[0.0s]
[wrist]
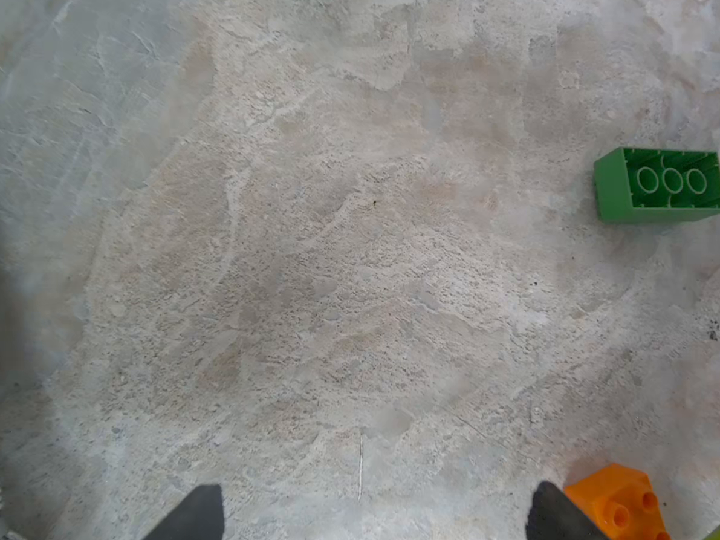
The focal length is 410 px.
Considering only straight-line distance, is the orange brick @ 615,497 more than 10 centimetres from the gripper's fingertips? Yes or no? yes
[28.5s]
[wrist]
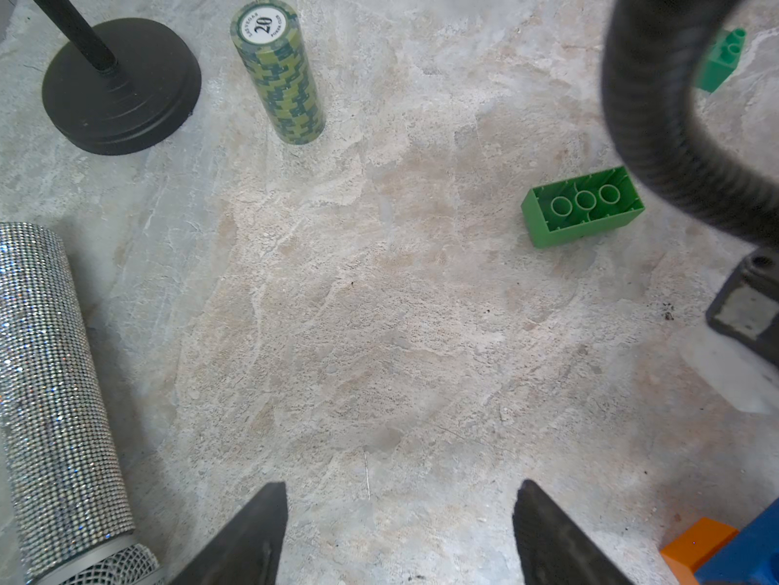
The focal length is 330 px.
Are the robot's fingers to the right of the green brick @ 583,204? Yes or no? no
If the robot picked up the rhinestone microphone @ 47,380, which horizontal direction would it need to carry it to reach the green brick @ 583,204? right
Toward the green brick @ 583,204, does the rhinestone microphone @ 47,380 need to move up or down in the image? up
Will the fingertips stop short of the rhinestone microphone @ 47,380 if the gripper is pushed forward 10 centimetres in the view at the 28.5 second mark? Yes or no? no
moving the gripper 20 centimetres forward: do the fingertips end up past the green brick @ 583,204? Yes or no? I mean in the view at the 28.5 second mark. yes
